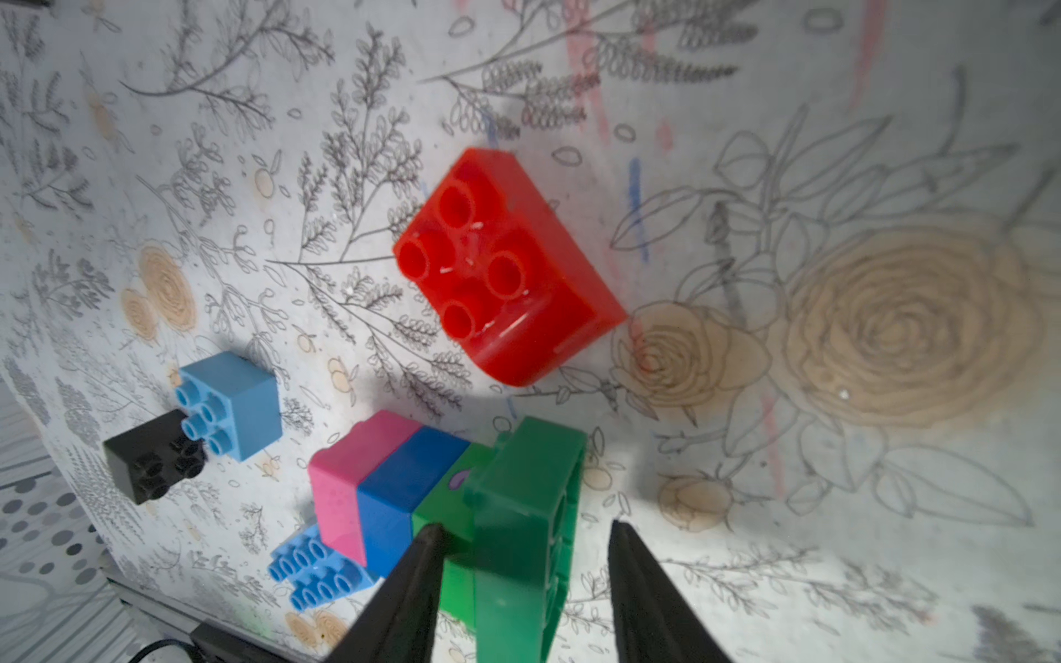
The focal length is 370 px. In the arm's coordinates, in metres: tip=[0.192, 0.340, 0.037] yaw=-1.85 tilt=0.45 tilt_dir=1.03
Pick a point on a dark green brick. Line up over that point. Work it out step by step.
Dark green brick: pixel (529, 505)
Going straight down, the gripper lands at: (527, 543)
Offset right in the picture: about 0.002 m
Offset up in the picture: about 0.015 m
Picture right, in the arm's axes = (cos(yaw), sin(yaw)) = (cos(-1.85), sin(-1.85)) = (-0.276, -0.961)
Picture up, in the arm's axes = (-sin(yaw), cos(yaw)) = (0.961, -0.276)
Move = offset right * picture right + offset up * picture up = 0.002 * (-0.276, -0.961) + 0.015 * (0.961, -0.276) = (0.014, -0.006) m
Target = tip + move = (0.192, 0.340) + (0.014, -0.006) = (0.206, 0.334) m
Distance to move = sqrt(0.014^2 + (-0.006)^2) = 0.015 m
Lined up before the move (within 0.02 m)? 0.015 < 0.02, so yes
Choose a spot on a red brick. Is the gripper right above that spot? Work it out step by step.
Red brick: pixel (499, 264)
Going straight down, the gripper lands at: (527, 543)
Offset right in the picture: about -0.008 m
Offset up in the picture: about 0.066 m
Picture right, in the arm's axes = (cos(yaw), sin(yaw)) = (cos(-1.85), sin(-1.85)) = (-0.276, -0.961)
Picture up, in the arm's axes = (-sin(yaw), cos(yaw)) = (0.961, -0.276)
Move = offset right * picture right + offset up * picture up = -0.008 * (-0.276, -0.961) + 0.066 * (0.961, -0.276) = (0.066, -0.011) m
Target = tip + move = (0.192, 0.340) + (0.066, -0.011) = (0.258, 0.329) m
Distance to move = sqrt(0.066^2 + (-0.011)^2) = 0.067 m
Lined up (within 0.02 m)? 0.067 >= 0.02, so no
